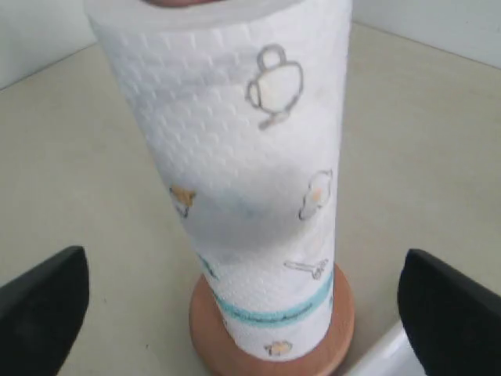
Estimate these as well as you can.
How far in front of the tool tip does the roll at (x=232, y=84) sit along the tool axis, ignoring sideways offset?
6 millimeters
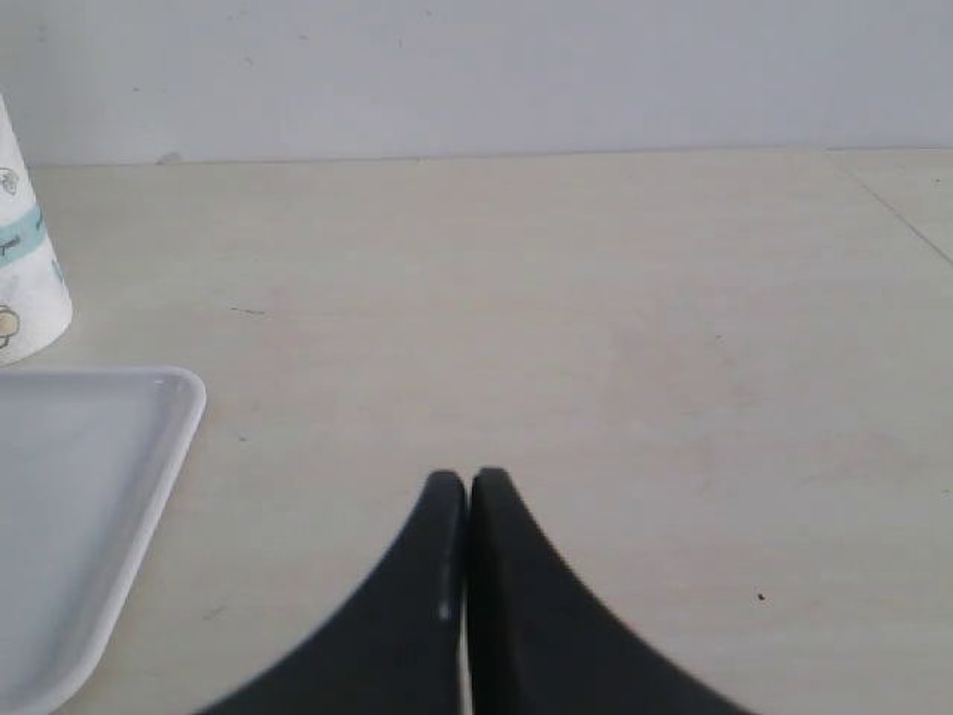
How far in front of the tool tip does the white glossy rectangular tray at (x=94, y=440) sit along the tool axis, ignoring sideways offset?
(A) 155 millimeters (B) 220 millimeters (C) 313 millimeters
B
